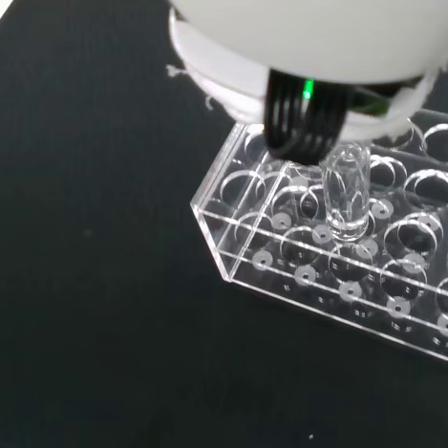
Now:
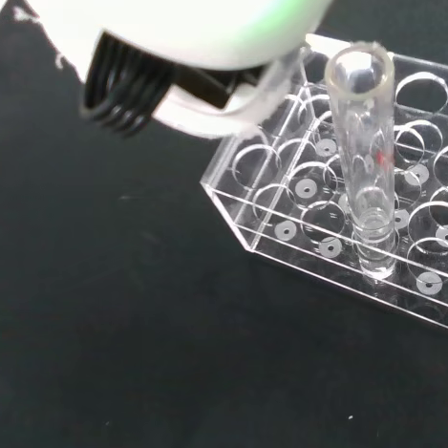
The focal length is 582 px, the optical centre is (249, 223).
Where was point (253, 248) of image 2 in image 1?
[231, 277]
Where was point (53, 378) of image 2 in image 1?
[27, 410]
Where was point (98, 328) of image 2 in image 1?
[76, 358]
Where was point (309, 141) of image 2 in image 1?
[285, 174]
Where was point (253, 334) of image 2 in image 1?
[232, 360]
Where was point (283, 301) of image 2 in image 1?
[261, 327]
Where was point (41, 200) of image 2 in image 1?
[19, 235]
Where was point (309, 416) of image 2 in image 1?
[288, 438]
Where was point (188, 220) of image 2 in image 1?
[167, 252]
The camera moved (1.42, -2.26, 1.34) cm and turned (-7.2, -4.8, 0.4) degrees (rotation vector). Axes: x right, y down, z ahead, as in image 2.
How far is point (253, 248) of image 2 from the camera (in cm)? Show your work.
In image 1: (231, 277)
Lens distortion: small
Corrected for the turn = (231, 277) rotated by (7.2, 4.8, -0.4) degrees = (280, 204)
Parallax in y = 204 - 248 = -44 px
Pixels from centre = 204 - 223 = -19 px
Depth = (focal length · move down - pixels from centre · move ahead) / parallax = (582 · (-2.26) - (-19) · 1.34) / (-44) = (-1315.32 - (-25.46)) / (-44) = -1289.86 / (-44) = 29.3 cm
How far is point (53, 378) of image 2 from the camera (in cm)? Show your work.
In image 1: (27, 410)
Lens distortion: small
Corrected for the turn = (27, 410) rotated by (7.2, 4.8, -0.4) degrees = (88, 329)
Parallax in y = 329 - 378 = -49 px
Pixels from centre = 329 - 223 = 106 px
Depth = (focal length · move down - pixels from centre · move ahead) / parallax = (582 · (-2.26) - 106 · 1.34) / (-49) = (-1315.32 - 142.04) / (-49) = -1457.36 / (-49) = 29.7 cm
